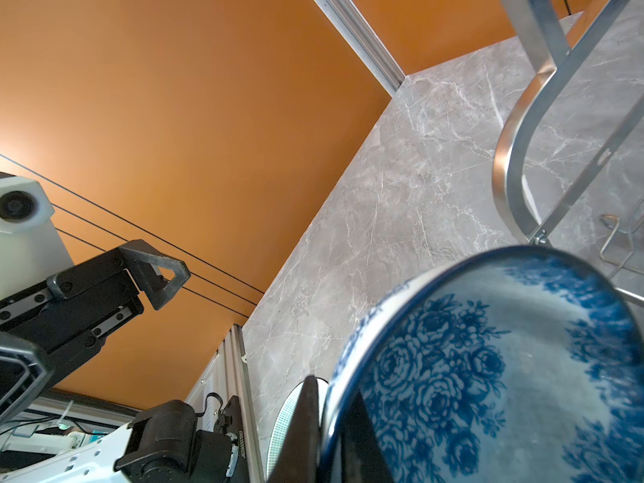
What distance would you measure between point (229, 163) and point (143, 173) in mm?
169

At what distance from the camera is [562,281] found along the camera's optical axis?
93mm

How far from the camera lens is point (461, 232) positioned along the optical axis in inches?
12.38

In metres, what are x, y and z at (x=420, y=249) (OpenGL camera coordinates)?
(0.130, -0.009, -0.351)

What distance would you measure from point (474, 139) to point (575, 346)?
33.7 cm

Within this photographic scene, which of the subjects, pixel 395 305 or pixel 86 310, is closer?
pixel 395 305

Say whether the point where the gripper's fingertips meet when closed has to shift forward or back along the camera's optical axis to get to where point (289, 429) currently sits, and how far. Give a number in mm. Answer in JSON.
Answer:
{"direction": "back", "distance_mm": 25}

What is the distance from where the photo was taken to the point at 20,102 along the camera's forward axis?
0.481m

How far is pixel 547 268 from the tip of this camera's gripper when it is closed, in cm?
8.4

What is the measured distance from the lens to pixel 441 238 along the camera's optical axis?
1.090 feet

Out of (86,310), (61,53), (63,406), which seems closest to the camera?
(86,310)

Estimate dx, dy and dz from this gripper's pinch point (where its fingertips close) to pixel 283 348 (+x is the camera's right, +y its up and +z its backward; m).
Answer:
(-0.073, -0.129, -0.393)

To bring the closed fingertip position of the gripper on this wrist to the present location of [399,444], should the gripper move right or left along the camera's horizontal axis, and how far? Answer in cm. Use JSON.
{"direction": "right", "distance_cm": 2.5}

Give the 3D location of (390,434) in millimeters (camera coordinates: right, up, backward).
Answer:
(26, -68, -103)

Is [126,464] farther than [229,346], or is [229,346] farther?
[229,346]

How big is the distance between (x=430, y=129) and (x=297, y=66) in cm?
34.7

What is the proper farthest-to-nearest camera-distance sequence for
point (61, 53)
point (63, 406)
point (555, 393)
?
point (63, 406), point (61, 53), point (555, 393)

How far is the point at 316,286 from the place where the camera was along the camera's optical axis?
1.648 feet

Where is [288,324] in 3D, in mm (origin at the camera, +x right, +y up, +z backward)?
(-62, -145, -515)

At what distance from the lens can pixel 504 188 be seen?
16.8 cm

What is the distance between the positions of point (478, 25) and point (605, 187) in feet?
1.274

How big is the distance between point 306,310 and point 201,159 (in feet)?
1.247

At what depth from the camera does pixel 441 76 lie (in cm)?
52.0

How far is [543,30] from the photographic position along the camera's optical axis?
0.138 m

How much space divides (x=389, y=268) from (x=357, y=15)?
56.6cm

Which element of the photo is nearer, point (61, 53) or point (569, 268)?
point (569, 268)

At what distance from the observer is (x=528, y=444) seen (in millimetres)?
110
